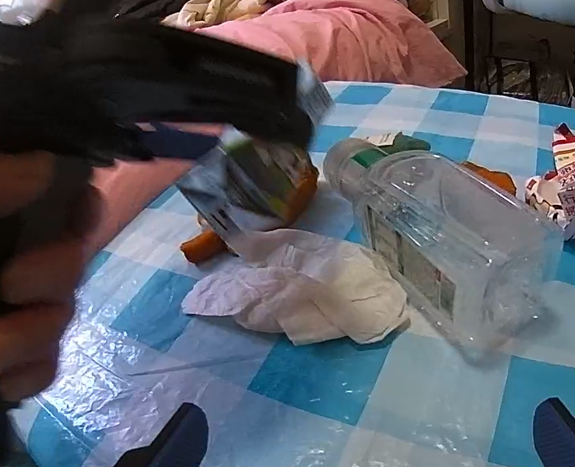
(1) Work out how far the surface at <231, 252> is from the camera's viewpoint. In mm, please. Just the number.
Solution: 266
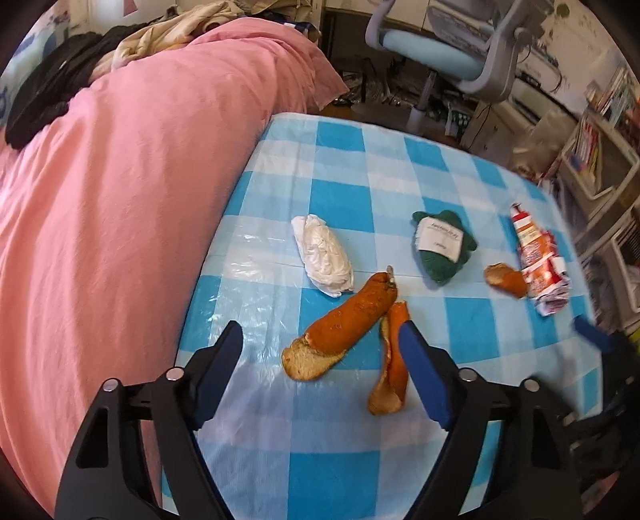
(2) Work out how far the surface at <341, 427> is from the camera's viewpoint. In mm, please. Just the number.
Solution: 125
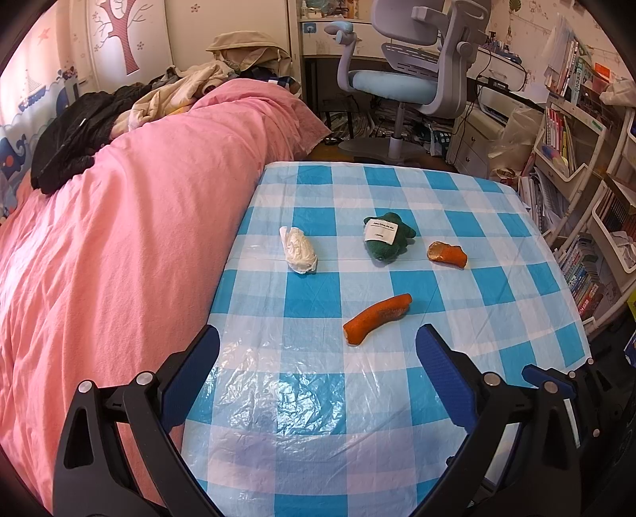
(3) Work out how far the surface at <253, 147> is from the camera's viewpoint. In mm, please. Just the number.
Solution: 407
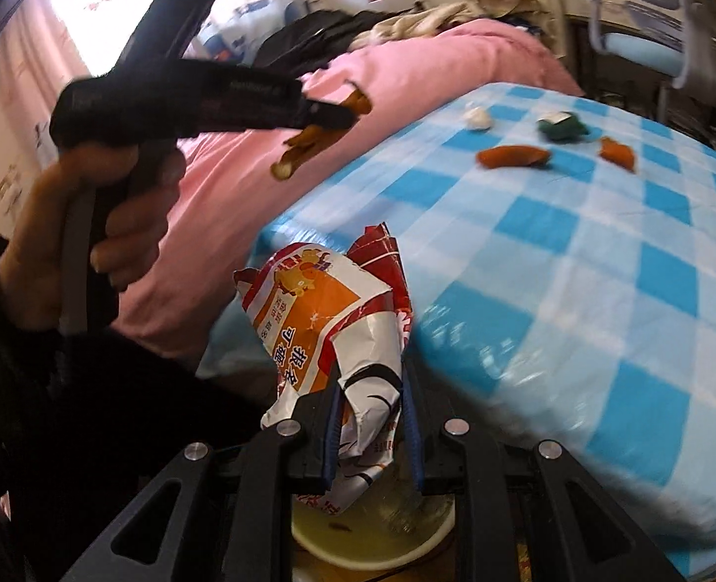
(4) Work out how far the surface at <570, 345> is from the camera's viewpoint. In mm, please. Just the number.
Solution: 131
